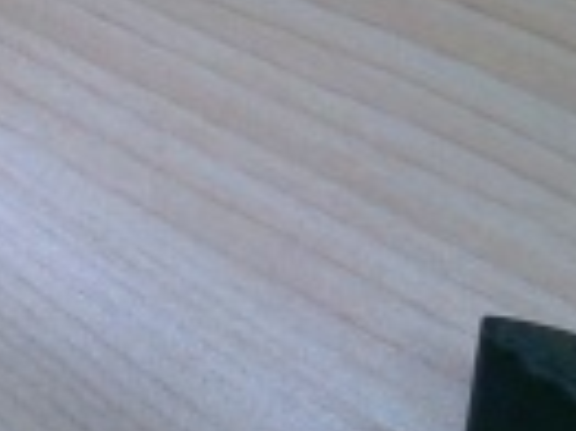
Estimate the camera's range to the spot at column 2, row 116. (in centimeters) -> roughly 12.8 cm
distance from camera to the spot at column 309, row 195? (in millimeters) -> roughly 130 mm
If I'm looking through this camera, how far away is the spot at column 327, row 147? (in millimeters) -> roughly 135 mm
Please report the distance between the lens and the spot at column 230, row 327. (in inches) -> roughly 4.6 in
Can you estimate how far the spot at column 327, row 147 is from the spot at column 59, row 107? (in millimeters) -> roughly 37 mm
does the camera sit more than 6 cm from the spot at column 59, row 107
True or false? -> true
